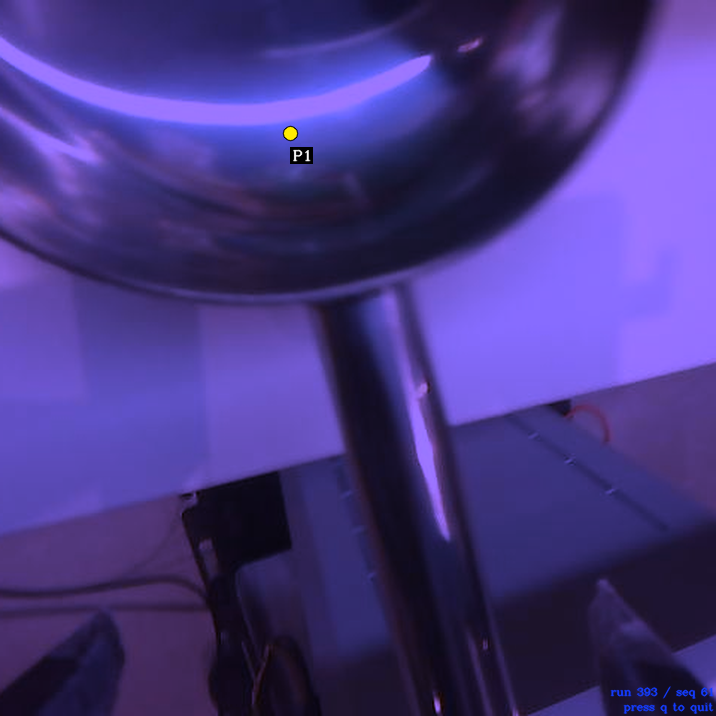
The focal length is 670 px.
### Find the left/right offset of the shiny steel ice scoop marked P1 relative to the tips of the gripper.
19 mm left

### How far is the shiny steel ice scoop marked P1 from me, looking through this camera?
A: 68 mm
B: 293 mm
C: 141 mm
C: 141 mm

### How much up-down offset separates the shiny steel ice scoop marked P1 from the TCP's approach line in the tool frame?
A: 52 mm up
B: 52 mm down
A: 52 mm up

